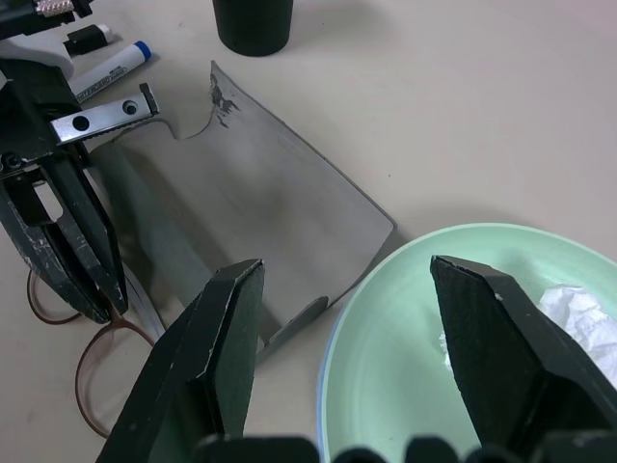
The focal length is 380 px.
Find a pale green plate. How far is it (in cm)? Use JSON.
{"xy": [388, 391], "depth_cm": 17.4}
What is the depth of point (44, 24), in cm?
13.4
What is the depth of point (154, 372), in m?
0.061
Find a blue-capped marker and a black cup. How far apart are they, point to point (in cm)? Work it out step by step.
Blue-capped marker: pixel (91, 82), depth ≈ 22.1 cm
Black cup: pixel (254, 28), depth ≈ 24.4 cm
Difference across the image ≈ 10.3 cm
Depth difference = 24.4 − 22.1 = 2.3 cm
Straight-line distance = √(difference across the image² + depth difference²) = √(10.3² + 2.3²) = 10.6 cm
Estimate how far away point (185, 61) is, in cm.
26.1
